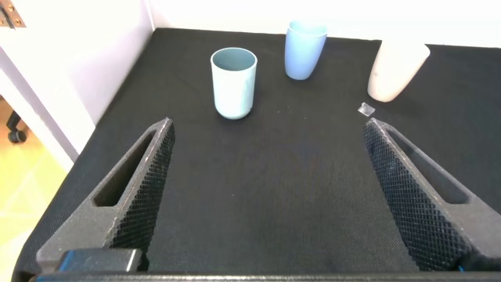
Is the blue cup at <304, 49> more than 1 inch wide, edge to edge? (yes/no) Yes
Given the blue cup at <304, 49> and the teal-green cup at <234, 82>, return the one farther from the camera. That would be the blue cup.
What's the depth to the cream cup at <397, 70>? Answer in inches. 17.0 inches, roughly.
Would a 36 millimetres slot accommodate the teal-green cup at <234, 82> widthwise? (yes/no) No
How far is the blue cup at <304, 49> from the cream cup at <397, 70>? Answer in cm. Best guess: 16.4 centimetres.
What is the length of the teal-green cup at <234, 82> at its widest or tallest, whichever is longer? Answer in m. 0.117 metres or so.
